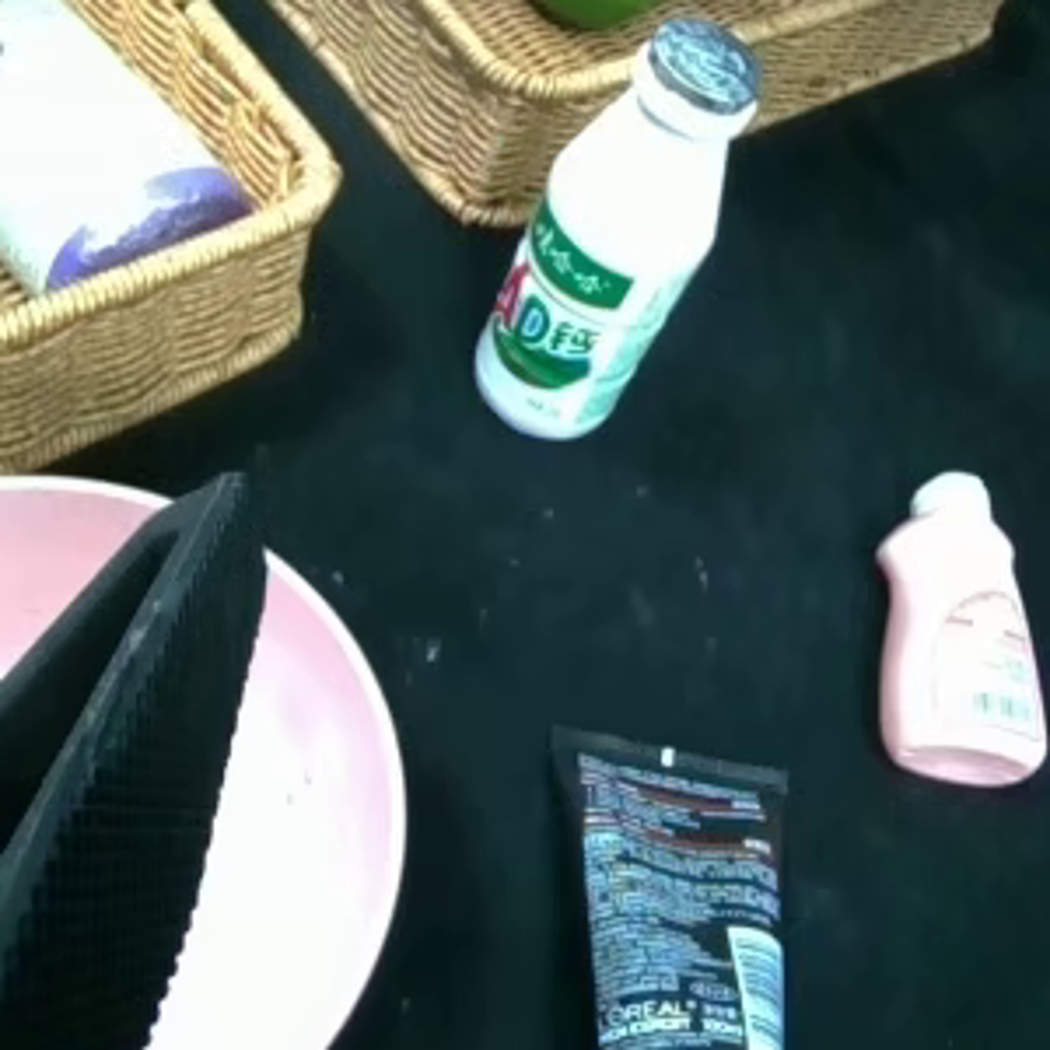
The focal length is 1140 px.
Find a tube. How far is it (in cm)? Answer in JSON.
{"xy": [673, 813], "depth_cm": 32.2}
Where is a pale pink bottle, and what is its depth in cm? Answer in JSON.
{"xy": [964, 698], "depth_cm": 35.9}
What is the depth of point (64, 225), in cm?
30.1
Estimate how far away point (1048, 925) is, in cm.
35.6
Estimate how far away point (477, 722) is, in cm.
32.6
